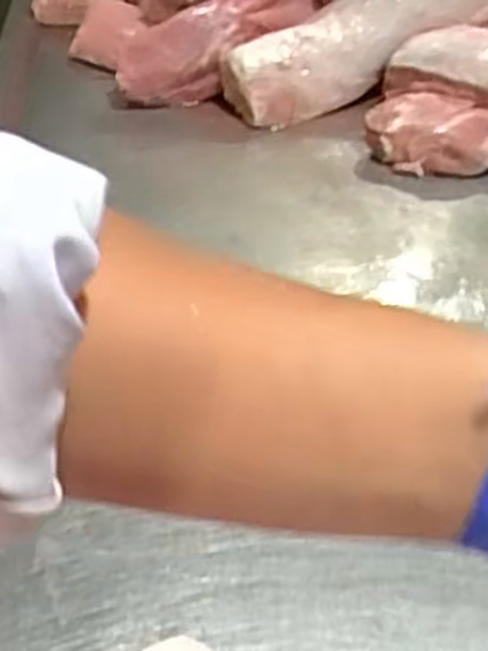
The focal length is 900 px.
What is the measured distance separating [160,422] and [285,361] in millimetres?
38

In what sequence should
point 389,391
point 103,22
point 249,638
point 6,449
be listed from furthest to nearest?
point 103,22 > point 249,638 > point 389,391 > point 6,449

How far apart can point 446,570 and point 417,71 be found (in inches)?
23.91

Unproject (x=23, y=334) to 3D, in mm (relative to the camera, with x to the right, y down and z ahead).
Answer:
(-53, 2, 212)

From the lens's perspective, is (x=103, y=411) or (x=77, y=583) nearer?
(x=103, y=411)

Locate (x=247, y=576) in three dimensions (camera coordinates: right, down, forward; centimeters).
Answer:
(0.1, 16.0, 58.4)

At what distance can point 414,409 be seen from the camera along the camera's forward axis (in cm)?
24.6

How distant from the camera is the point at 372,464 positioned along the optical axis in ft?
0.809

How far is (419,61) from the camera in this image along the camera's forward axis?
3.336ft

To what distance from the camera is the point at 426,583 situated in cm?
58.5

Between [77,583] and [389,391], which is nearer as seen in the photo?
[389,391]

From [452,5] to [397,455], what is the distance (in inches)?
36.85

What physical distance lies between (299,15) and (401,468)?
95.5cm

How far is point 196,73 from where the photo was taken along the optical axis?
104.4cm

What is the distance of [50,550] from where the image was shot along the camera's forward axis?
0.578 m

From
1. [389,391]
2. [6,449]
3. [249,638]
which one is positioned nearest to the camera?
[6,449]

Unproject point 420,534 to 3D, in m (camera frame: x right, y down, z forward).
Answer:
(0.049, 0.059, 0.266)

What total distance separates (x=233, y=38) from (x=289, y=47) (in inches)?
2.62

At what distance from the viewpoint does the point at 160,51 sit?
3.333ft

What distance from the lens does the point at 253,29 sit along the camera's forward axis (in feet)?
3.497

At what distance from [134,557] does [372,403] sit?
37.8 cm

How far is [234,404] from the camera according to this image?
24.3 cm
